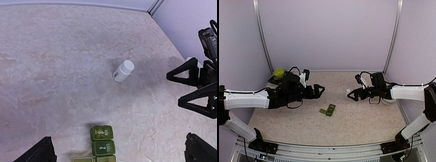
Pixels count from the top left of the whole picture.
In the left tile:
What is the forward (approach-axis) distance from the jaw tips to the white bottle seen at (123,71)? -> 27.0 centimeters
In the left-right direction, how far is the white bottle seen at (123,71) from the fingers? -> 1.4 centimeters to the right
